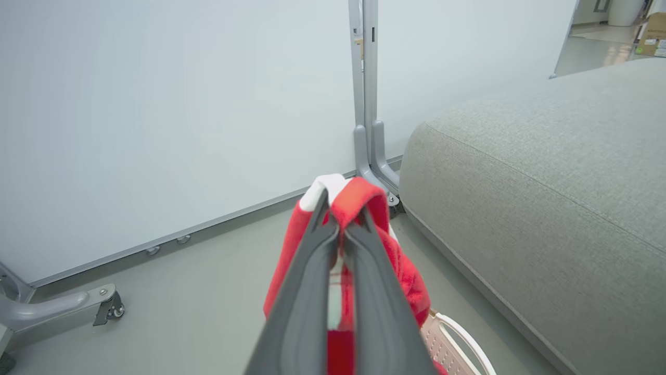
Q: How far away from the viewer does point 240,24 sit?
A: 20.8 inches from the camera.
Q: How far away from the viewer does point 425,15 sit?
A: 27.4 inches from the camera.
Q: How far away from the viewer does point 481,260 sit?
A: 17.6 inches from the camera.
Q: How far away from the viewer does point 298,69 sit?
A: 24.7 inches from the camera.
